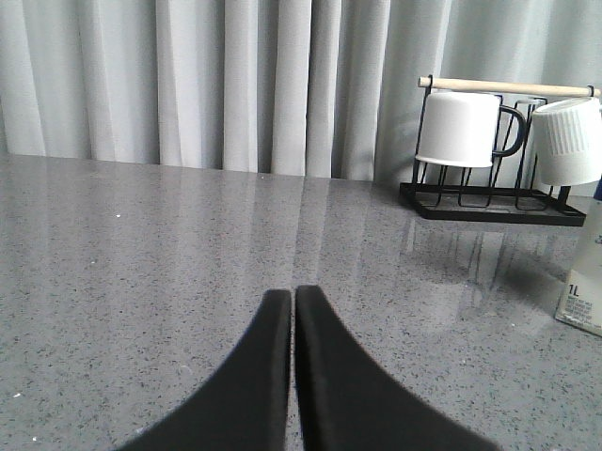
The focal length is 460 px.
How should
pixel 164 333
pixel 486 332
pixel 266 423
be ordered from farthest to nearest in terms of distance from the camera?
pixel 486 332
pixel 164 333
pixel 266 423

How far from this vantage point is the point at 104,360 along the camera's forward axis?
0.977 feet

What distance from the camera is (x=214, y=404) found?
68 millimetres

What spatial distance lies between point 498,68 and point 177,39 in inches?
19.65

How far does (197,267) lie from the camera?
1.407ft

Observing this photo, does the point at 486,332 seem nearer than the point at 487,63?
Yes

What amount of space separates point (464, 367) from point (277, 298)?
0.253 meters

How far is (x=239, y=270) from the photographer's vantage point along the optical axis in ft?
1.405

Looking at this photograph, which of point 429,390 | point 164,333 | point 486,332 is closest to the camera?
point 429,390

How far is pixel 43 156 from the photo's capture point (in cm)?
77.3

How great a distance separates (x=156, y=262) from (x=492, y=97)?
16.92 inches

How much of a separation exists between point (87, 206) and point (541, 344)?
1.648 feet

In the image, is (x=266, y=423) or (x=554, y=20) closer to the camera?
(x=266, y=423)

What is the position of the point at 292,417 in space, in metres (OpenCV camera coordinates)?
(-0.005, 0.116, 0.253)

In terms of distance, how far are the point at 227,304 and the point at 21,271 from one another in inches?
7.37

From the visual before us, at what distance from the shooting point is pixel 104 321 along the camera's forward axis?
33.7 centimetres

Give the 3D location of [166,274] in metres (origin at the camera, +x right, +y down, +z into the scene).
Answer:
(-0.120, 0.062, 0.411)

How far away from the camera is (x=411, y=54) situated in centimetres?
73.9

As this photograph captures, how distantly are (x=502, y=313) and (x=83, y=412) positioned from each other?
0.319 metres

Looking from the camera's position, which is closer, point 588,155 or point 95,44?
point 588,155

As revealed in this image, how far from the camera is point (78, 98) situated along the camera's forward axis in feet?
2.519

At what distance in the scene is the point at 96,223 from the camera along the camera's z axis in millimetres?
515

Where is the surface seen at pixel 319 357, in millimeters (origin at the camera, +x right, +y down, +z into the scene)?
(3, 27, 81)
